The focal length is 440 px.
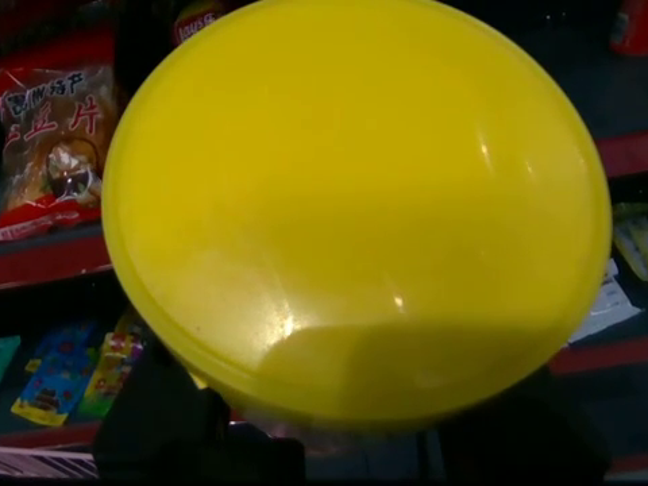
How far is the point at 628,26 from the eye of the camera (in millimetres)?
579

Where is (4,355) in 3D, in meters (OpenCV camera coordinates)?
(-0.667, 0.236, 0.857)

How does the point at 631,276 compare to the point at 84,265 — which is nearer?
the point at 84,265

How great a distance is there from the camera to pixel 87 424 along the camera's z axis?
0.73 m

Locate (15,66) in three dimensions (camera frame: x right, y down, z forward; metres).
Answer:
(-0.389, -0.223, 0.523)

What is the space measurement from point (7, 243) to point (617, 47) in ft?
2.58

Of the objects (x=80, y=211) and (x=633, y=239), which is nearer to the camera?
(x=80, y=211)

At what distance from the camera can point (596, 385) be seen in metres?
1.11

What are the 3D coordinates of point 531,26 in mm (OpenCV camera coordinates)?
(303, -318, 671)

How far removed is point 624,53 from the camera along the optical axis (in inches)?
23.08

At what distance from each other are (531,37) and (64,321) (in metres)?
1.00

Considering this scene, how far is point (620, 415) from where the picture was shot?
1.07 meters

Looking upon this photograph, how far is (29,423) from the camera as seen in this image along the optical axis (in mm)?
746

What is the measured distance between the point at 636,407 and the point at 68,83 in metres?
1.32

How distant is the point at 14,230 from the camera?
474mm

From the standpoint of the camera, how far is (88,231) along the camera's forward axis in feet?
1.50

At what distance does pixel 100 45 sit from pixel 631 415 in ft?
4.27

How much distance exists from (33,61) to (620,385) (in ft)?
4.47

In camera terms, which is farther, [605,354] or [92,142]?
[605,354]

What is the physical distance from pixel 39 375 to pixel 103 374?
0.411 feet

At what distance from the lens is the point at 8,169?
1.594 feet
